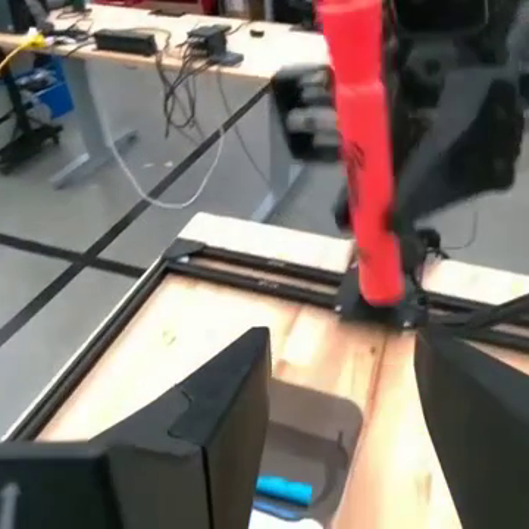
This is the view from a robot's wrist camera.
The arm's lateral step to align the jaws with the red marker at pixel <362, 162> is 1.0 centimetres to the right.
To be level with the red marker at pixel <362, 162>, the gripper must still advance 7.6 centimetres.
